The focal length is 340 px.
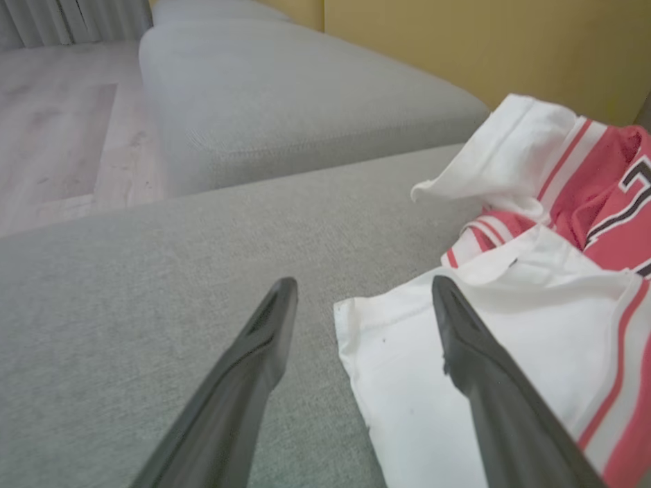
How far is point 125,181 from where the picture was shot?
3.479 ft

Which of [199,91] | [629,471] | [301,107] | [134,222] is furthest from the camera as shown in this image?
[199,91]

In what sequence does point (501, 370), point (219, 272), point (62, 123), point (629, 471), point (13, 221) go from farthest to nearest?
point (62, 123)
point (13, 221)
point (219, 272)
point (629, 471)
point (501, 370)

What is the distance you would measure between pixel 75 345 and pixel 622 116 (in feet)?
2.97

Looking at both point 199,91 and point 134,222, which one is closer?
point 134,222

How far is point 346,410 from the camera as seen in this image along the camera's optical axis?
0.438 feet

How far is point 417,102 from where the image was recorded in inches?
22.25

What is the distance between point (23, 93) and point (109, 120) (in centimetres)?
72.6

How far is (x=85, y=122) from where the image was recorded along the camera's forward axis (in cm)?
143.0

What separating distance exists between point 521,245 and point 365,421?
0.11m

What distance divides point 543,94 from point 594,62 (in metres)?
0.09

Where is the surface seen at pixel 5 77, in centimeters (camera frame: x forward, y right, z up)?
(199.8, -176.5, 91.8)

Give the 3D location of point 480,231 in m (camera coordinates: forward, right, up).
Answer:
(0.175, 0.084, 0.007)

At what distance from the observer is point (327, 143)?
492 millimetres

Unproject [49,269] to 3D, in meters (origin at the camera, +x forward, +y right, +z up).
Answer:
(0.217, -0.166, -0.016)

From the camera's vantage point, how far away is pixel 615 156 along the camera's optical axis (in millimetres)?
193

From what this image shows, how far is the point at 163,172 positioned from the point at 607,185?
113.3 cm

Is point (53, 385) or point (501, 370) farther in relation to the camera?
point (53, 385)

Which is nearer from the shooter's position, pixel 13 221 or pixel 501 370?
pixel 501 370

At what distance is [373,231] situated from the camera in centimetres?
23.0

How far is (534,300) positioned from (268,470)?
0.12 metres

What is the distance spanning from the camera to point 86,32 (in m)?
2.72

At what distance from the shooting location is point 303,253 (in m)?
0.21
